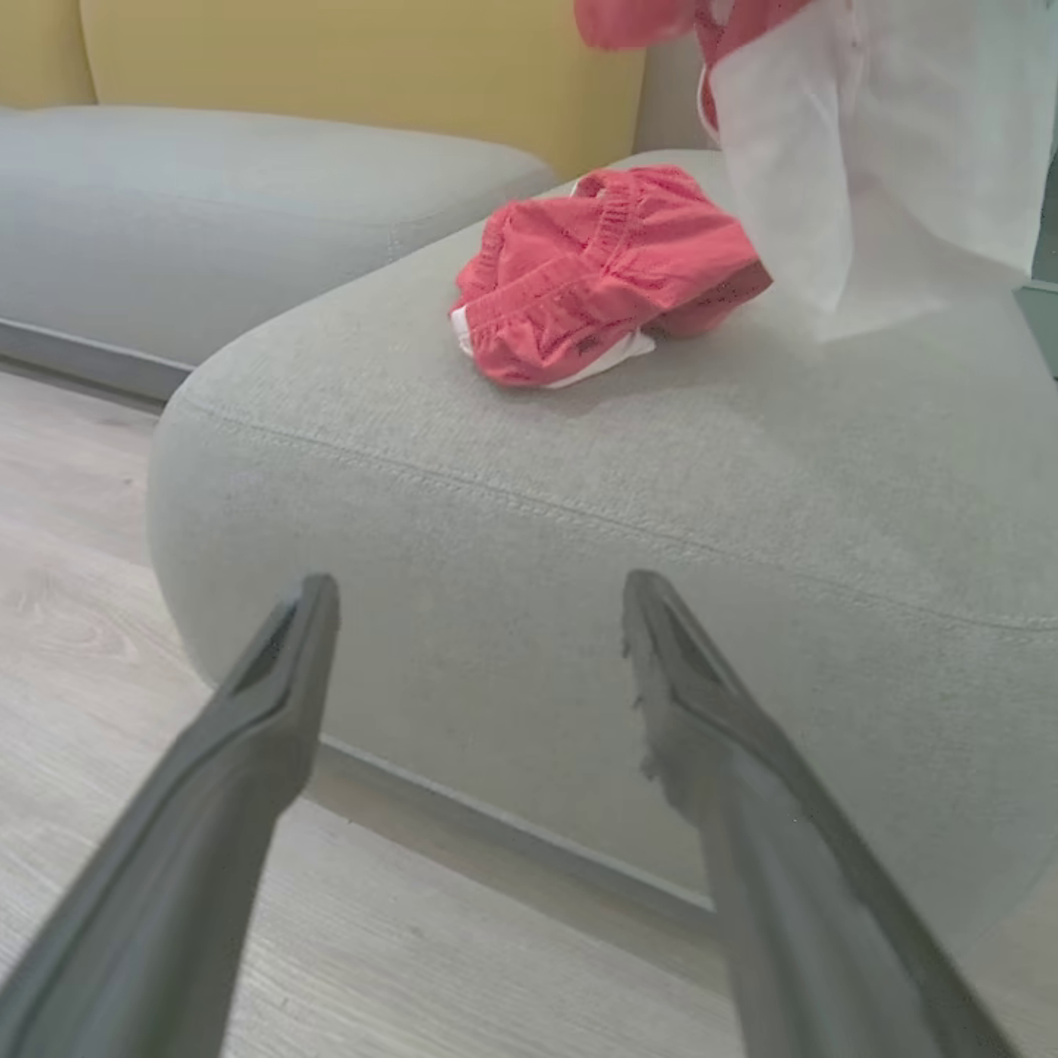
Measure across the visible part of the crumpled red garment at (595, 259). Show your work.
Physical span ≈ 9.8 cm
Edges: (570, 194), (632, 356)
Span in the image = sqrt((632 - 570)^2 + (356 - 194)^2) = 173 px
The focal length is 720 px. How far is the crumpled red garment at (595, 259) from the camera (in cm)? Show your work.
Distance = focal length * physical span / span in the image = 720 * 9.8 / 173 = 40.8 cm
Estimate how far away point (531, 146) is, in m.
1.269
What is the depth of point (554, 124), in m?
1.232
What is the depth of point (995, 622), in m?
0.312
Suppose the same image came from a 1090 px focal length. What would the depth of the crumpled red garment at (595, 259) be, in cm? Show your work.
Distance = focal length * physical span / span in the image = 1090 * 9.8 / 173 = 61.7 cm
